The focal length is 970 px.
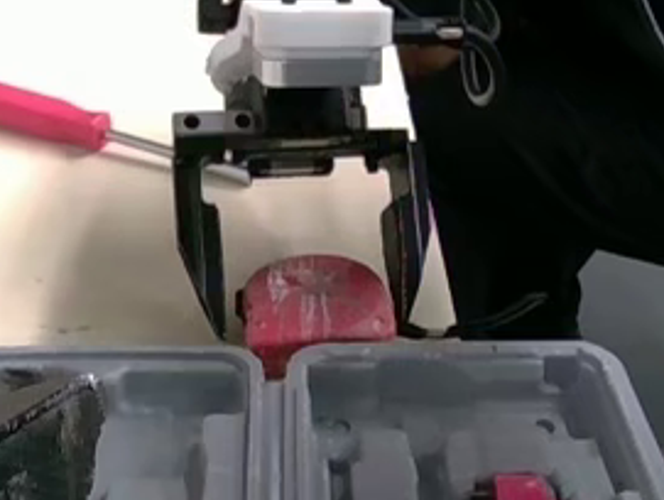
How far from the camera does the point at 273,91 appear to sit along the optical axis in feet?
1.150

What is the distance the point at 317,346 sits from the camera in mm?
340

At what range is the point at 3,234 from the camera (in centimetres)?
43.1

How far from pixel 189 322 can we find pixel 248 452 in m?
0.090

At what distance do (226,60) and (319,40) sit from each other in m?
0.047

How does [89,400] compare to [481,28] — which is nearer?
[89,400]

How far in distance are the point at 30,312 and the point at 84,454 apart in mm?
299

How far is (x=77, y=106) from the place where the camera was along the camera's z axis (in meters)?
0.505

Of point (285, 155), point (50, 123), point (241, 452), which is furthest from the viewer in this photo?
point (50, 123)

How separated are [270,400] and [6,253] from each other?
0.163m

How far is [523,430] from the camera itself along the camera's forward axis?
0.313 metres

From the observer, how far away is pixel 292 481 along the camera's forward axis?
289mm

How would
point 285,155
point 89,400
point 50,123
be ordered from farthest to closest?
1. point 50,123
2. point 285,155
3. point 89,400

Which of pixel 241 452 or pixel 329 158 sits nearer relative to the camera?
pixel 241 452

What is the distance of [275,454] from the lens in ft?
0.980

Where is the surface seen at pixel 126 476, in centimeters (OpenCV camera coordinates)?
(-6.4, 7.0, 29.9)

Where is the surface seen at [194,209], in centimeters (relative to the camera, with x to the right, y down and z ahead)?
(-5.0, -1.5, 35.8)

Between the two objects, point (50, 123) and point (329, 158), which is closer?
point (329, 158)

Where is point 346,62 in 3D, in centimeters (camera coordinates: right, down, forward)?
(0.5, -6.3, 33.3)

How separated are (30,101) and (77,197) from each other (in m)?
0.084

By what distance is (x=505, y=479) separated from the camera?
0.943ft

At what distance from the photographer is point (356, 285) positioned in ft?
1.223

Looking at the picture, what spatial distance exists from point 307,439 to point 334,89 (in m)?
0.131
